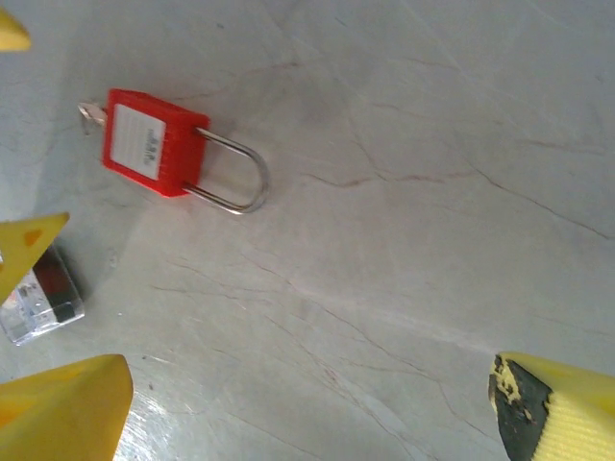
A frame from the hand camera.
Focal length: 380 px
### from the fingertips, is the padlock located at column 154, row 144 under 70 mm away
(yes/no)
no

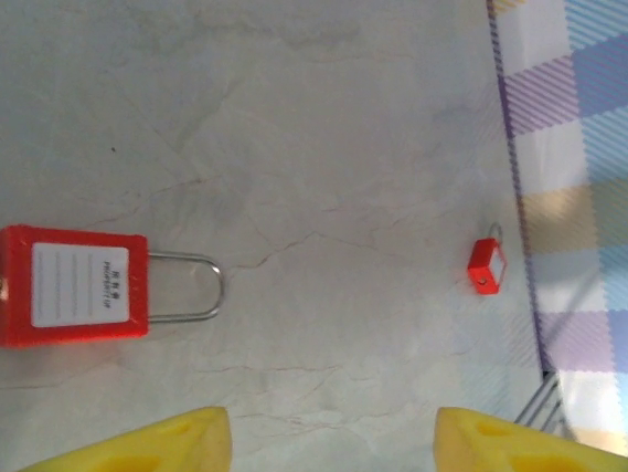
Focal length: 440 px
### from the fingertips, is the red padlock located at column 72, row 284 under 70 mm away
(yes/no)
no

